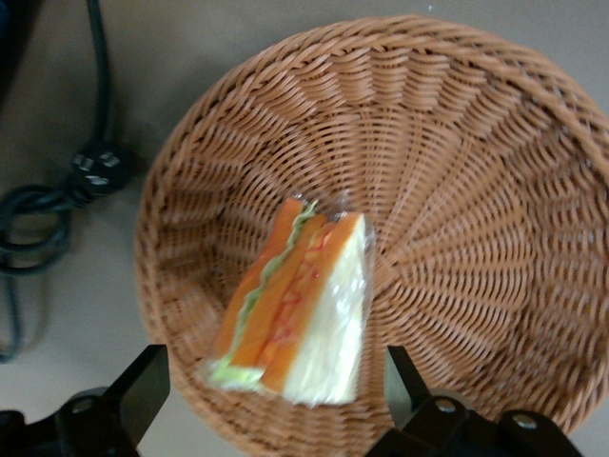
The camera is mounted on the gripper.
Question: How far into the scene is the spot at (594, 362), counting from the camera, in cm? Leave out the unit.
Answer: 21.1

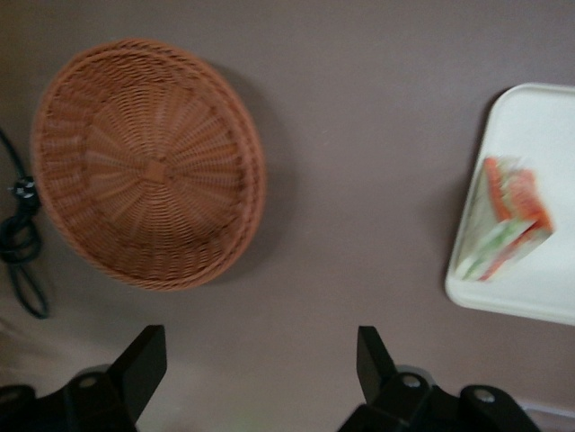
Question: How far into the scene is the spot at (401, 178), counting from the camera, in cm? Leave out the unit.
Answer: 41.8

